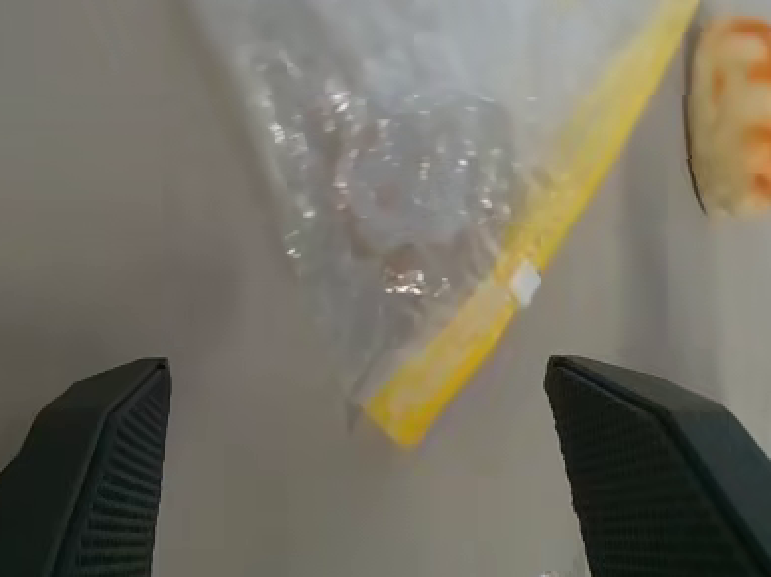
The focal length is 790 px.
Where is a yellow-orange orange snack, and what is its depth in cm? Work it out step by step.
Pixel: (744, 98)
Edges: (745, 18), (745, 213)
Size in pixels = 213 - 18 = 195 px
True size: about 8.6 cm
Depth = focal length * true size / size in pixels = 790 * 8.6 / 195 = 34.8 cm
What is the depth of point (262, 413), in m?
0.130
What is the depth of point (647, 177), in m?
0.297
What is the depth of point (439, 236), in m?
0.168
